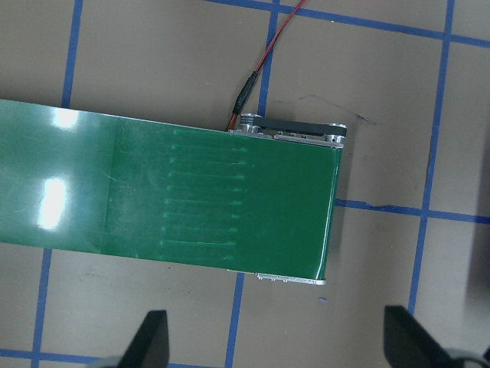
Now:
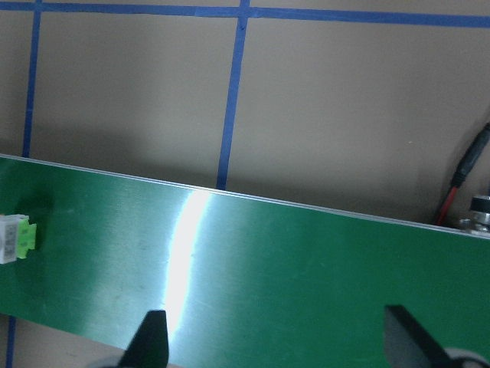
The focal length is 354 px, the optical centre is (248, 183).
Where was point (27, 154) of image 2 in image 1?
out of view
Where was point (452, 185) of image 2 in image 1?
[233, 113]
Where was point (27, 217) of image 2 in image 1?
out of view
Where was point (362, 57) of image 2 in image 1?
[173, 20]
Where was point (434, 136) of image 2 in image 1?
[222, 79]
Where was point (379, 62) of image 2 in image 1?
[185, 25]
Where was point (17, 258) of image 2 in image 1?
out of view
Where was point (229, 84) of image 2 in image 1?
[70, 33]
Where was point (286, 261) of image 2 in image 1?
[111, 158]
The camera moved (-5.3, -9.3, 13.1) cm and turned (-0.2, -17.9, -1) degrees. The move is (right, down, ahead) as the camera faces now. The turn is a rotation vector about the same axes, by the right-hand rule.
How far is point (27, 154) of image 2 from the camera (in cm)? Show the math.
In image 1: out of view, so can't triangulate
Depth ≈ 41.1 cm
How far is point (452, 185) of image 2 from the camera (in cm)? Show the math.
In image 1: (233, 113)
Lens distortion: small
Without the rotation = (233, 113) rotated by (0.2, 17.9, 1) degrees = (347, 110)
Parallax in x = 347 - 452 = -105 px
Pixels from centre = 347 - 248 = 99 px
Depth = (focal length * move right - pixels from centre * move ahead) / parallax = (354 * (-5.3) - 99 * 13.1) / (-105) = (-1876.2 - 1296.9) / (-105) = -3173.1 / (-105) = 30.2 cm
